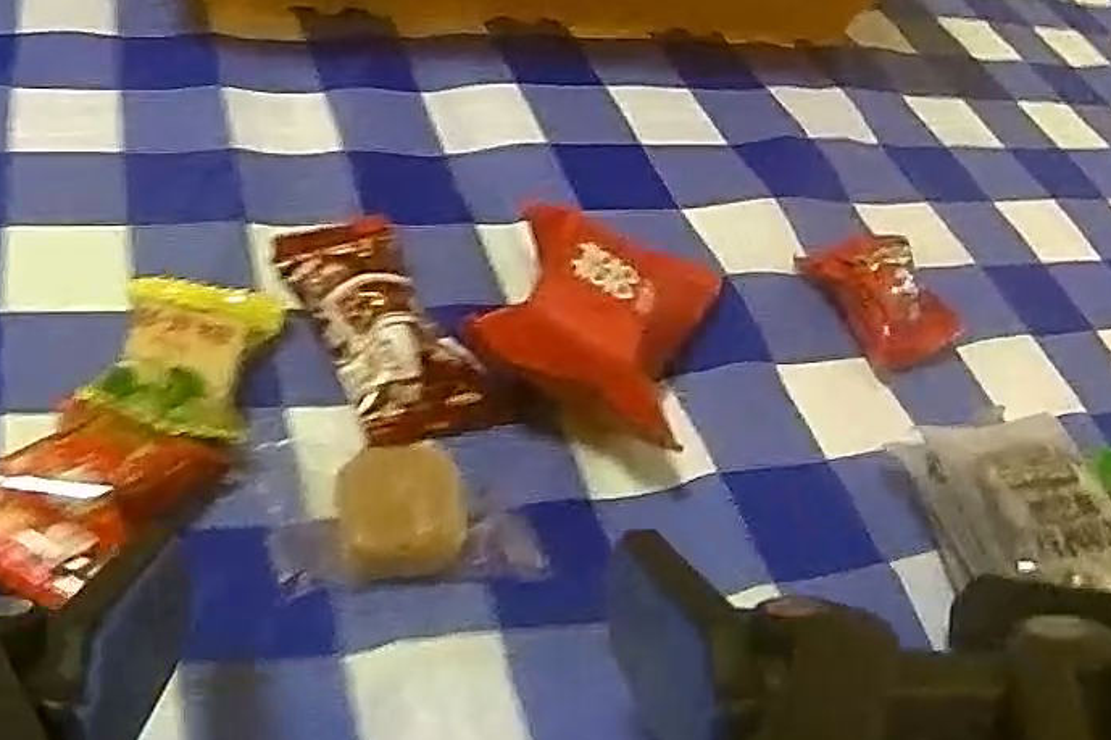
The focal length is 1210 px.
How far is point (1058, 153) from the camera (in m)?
0.36
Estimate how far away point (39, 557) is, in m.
0.18
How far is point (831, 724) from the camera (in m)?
0.08
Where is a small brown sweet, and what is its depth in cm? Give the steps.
Position in the image: (403, 516)
Endpoints: (397, 446), (407, 578)
Span in the image = sqrt((407 - 397)^2 + (578 - 446)^2) = 132 px
Physical span: about 2.4 cm
Depth = focal length * physical span / span in the image = 1210 * 2.4 / 132 = 22.0 cm
